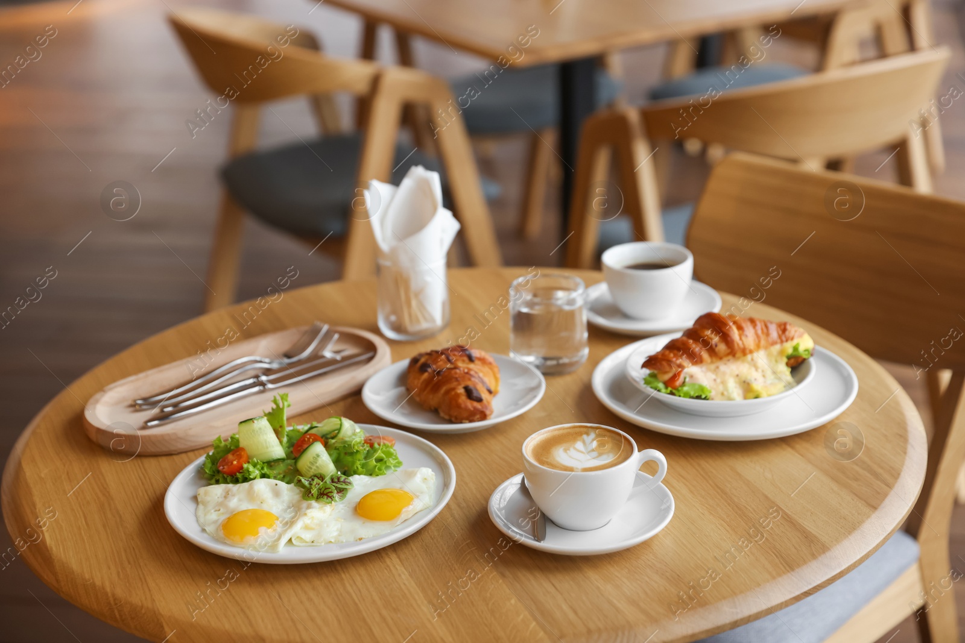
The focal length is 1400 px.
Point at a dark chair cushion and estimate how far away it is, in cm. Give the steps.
Position in the image: (313, 183)
Edge pixels: (229, 189), (497, 185)
Size in pixels = √((497 − 229)² + (189 − 185)²) = 268 px
Physical size ≈ 45.9 cm
Distance = focal length × physical size ÷ size in pixels = 1400 × 45.9 ÷ 268 = 239.8 cm
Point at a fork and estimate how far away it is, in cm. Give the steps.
Position in the image: (241, 366)
Edge pixels: (135, 406), (326, 334)
Size in pixels = √((326 − 135)² + (406 − 334)²) = 204 px
Physical size ≈ 20.1 cm
Distance = focal length × physical size ÷ size in pixels = 1400 × 20.1 ÷ 204 = 137.9 cm
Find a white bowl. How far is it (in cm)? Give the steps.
Position in the image: (709, 406)
Edge pixels: (626, 373), (796, 395)
Size in pixels = √((796 − 626)² + (395 − 373)²) = 171 px
Physical size ≈ 15.2 cm
Distance = focal length × physical size ÷ size in pixels = 1400 × 15.2 ÷ 171 = 124.4 cm
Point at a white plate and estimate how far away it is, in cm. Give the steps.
Position in the image: (315, 554)
Edge pixels: (176, 528), (453, 485)
Size in pixels = √((453 − 176)² + (528 − 485)²) = 280 px
Physical size ≈ 23.1 cm
Distance = focal length × physical size ÷ size in pixels = 1400 × 23.1 ÷ 280 = 115.5 cm
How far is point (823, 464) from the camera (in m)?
1.197
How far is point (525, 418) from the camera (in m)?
1.286
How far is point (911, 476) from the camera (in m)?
1.183
